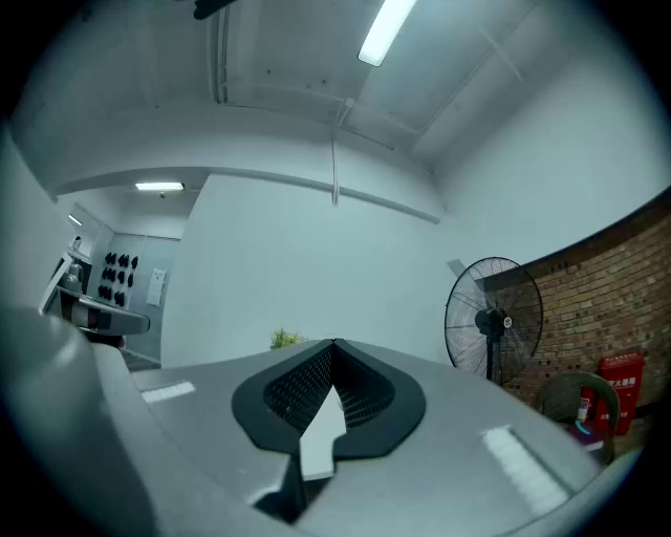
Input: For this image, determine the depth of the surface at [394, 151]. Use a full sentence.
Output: Along the camera's viewing axis, the surface at [394, 151] is 1.83 metres out.
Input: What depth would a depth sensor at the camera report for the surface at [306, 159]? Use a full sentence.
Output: The camera is separated from the surface at [306, 159] by 1.24 metres.
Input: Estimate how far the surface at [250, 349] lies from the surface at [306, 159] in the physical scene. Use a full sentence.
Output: The distance separating the surface at [306, 159] and the surface at [250, 349] is roughly 1.48 metres.
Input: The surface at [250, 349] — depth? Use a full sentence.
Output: The camera sees the surface at [250, 349] at a depth of 0.73 metres.
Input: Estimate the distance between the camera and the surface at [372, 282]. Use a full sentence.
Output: The distance between the lens and the surface at [372, 282] is 1.12 metres.
